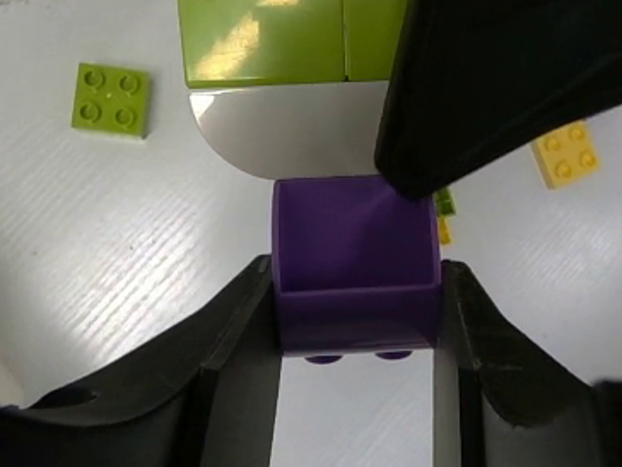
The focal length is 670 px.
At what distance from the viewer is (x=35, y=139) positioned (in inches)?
13.48

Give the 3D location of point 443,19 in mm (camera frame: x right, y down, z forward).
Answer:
(21, -33, 102)

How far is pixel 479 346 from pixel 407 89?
0.04 m

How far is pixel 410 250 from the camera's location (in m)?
0.14

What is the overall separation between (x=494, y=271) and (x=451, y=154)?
268 mm

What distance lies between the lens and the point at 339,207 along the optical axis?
0.14 m

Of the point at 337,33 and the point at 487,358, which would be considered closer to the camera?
the point at 487,358

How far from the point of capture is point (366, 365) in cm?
36.5

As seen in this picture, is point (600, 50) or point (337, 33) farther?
point (337, 33)

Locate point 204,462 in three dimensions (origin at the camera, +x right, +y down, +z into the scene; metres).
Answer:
(-0.013, 0.028, 0.085)

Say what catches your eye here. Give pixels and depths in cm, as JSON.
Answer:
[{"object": "purple brick", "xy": [351, 236], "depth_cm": 13.9}]

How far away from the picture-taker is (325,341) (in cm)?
13.7

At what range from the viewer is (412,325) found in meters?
0.14

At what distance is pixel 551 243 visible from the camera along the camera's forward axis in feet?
1.23

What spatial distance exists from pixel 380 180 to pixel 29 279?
0.26 meters

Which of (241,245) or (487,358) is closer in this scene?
(487,358)

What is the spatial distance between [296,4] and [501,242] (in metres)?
0.27

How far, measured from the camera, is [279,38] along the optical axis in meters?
0.13
